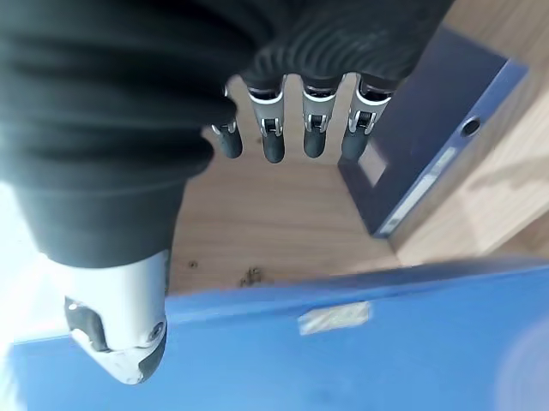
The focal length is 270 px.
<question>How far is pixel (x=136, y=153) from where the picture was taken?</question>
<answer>5.6 centimeters</answer>
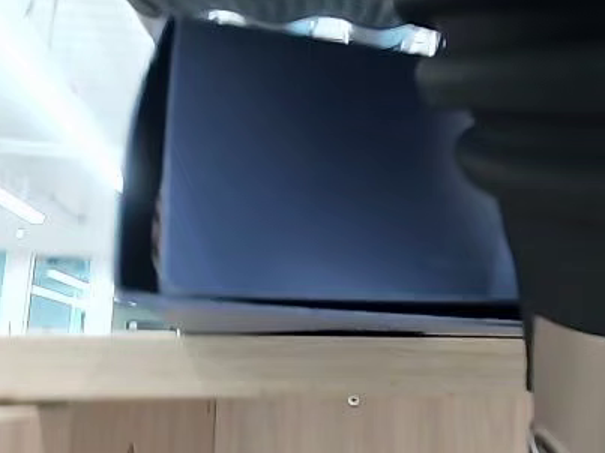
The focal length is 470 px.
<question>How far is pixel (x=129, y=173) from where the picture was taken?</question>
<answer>10.2 centimeters</answer>
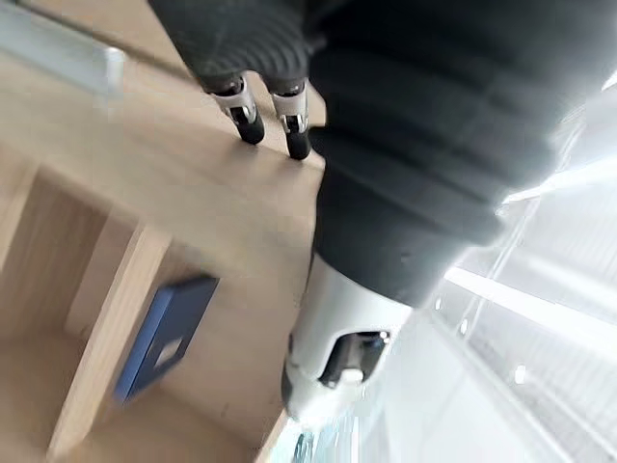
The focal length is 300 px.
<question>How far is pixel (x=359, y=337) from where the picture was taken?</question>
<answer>9.6 centimeters</answer>
